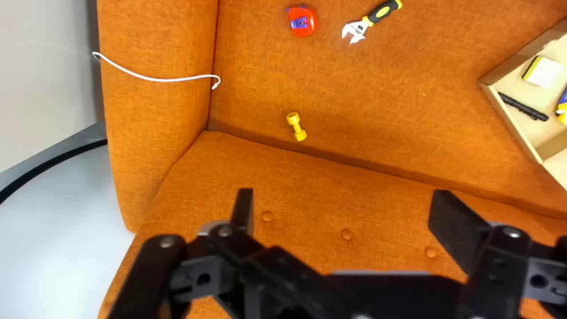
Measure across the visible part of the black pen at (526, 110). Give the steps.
Real size ≈ 12.5 cm
Edge pixels: (500, 97), (547, 120)
Size in pixels = √((547 − 500)² + (120 − 97)²) = 52 px
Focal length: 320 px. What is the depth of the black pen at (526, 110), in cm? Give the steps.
Distance = focal length × real size ÷ size in pixels = 320 × 12.5 ÷ 52 = 76.9 cm
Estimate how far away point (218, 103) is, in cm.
84.6
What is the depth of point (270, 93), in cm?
80.9
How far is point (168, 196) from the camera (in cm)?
69.9
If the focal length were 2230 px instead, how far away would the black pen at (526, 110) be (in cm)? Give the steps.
Distance = focal length × real size ÷ size in pixels = 2230 × 12.5 ÷ 52 = 536.1 cm
